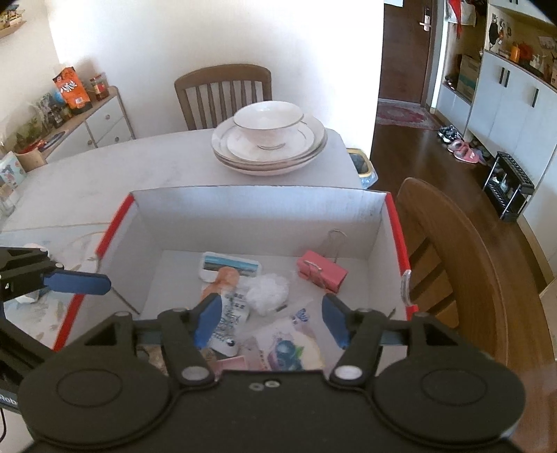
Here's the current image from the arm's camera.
<question>Can you tell how far the spot near [266, 124] is from the camera in m? Roughly is fine.</question>
<answer>About 0.40 m.</answer>
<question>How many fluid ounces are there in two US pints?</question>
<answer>32 fluid ounces</answer>
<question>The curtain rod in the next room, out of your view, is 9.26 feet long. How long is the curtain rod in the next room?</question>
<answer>9.26 feet</answer>
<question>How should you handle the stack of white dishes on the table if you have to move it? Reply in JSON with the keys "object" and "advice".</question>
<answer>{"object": "stack of white dishes", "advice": "Support it from underneath, keep it level and move it slowly so nothing slides off or breaks."}</answer>
<question>Relative to the camera, is the spot near [321, 270] farther off than the wooden chair near [222, 93]?</question>
<answer>No.</answer>
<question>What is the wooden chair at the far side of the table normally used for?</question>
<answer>It is normally used for sitting on.</answer>
<question>Between the white cardboard box near [257, 208] and the pale table near [104, 181], how far is it in m? Roughly is fine.</question>
<answer>About 0.44 m.</answer>
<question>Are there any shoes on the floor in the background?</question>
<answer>Yes, there are.</answer>
